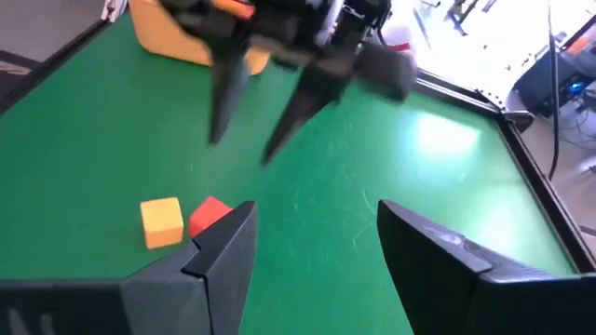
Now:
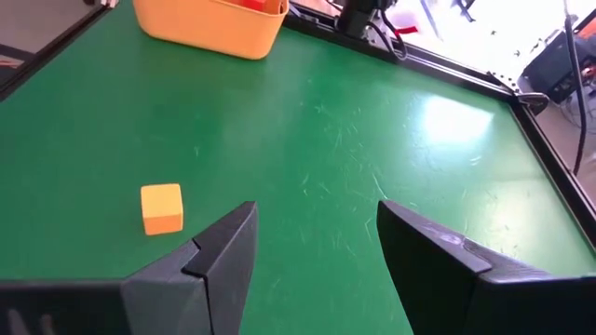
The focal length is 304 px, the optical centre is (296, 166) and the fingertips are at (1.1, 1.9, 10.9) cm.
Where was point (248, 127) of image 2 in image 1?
[241, 143]
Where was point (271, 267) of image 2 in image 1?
[262, 279]
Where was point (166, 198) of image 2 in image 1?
[166, 210]
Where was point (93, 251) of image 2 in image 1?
[94, 263]
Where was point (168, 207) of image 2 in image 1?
[168, 219]
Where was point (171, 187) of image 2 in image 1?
[170, 200]
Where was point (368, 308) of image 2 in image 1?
[354, 320]
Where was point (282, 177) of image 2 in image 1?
[274, 192]
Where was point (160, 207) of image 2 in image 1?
[160, 221]
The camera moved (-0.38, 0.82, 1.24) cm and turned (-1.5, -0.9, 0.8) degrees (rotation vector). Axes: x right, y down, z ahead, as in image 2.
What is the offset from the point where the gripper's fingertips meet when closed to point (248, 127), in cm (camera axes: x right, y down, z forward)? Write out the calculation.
Match in image 1: (241, 143)
Lens distortion: small
Corrected for the turn = (241, 143) rotated by (1.5, 0.9, -0.8) degrees = (245, 136)
Parallax in y = 136 − 127 = 9 px, too small to triangulate
Depth ≈ 35.7 cm
Right of the camera = (x − centre x) × depth ÷ focal length = (248 − 296) × 35.7 ÷ 304 = -5.6 cm
Down from the camera = (y − centre y) × depth ÷ focal length = (127 − 166) × 35.7 ÷ 304 = -4.6 cm
From the fingertips = (right, down, depth) − fingertips = (-5.6, -4.6, 35.7) − (1.1, 1.9, 10.9) = (-6.7, -6.5, 24.8) cm
Between the fingers? no
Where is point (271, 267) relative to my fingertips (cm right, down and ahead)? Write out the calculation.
Match in image 1: (262, 279)
Lens distortion: small
Corrected for the turn = (262, 279) rotated by (1.5, 0.9, -0.8) degrees = (269, 270)
Parallax in y = 270 − 267 = 3 px, too small to triangulate
Depth ≈ 26.1 cm
Right of the camera = (x − centre x) × depth ÷ focal length = (271 − 296) × 26.1 ÷ 304 = -2.1 cm
Down from the camera = (y − centre y) × depth ÷ focal length = (267 − 166) × 26.1 ÷ 304 = 8.7 cm
From the fingertips = (right, down, depth) − fingertips = (-2.1, 8.7, 26.1) − (1.1, 1.9, 10.9) = (-3.2, 6.8, 15.2) cm
Between the fingers? no
